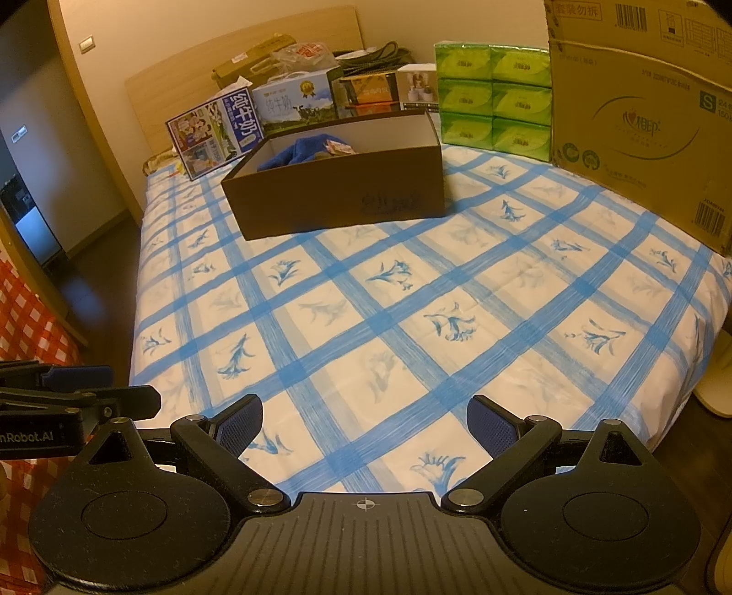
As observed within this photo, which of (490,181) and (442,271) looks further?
(490,181)

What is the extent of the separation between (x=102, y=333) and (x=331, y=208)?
1.710m

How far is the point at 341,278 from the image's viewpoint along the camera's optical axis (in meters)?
0.443

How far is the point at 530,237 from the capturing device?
0.433 metres

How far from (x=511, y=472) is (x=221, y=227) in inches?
26.82

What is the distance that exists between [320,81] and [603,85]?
2.501 feet

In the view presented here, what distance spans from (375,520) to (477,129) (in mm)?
790

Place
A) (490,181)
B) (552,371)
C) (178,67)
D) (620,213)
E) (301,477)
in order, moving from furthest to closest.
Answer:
(178,67)
(490,181)
(620,213)
(552,371)
(301,477)

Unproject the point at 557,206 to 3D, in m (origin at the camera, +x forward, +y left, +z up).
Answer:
(0.476, -0.312, 0.179)

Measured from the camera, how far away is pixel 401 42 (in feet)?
4.396

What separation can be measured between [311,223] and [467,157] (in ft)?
1.223

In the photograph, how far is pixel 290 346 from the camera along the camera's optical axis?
378 mm

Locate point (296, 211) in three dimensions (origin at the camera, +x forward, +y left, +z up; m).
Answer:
(0.515, 0.110, 0.164)

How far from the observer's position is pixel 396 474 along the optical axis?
26.0 cm

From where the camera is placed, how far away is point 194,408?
0.338 meters

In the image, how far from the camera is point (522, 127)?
0.582 m

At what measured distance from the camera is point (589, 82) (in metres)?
0.395

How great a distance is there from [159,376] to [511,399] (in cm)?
40.9

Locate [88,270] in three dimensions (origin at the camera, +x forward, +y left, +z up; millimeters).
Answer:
(2033, 2194, 362)

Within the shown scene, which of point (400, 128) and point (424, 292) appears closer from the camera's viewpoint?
point (424, 292)

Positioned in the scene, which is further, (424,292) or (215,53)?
(215,53)

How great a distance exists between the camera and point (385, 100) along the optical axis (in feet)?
2.689

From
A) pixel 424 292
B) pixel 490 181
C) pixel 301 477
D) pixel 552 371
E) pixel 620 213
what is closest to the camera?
pixel 301 477
